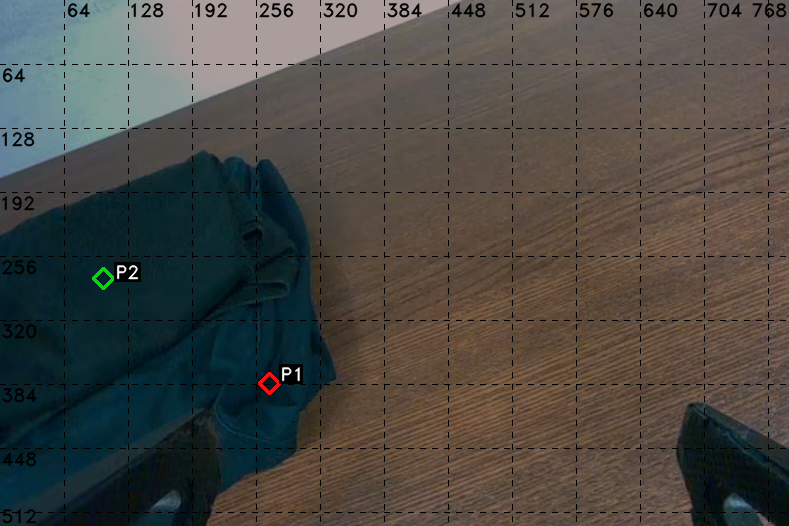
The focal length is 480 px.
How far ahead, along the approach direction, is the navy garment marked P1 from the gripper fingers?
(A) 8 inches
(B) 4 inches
B
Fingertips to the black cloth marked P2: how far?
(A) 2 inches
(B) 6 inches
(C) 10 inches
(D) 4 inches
C
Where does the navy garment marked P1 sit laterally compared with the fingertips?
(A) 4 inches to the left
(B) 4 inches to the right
A
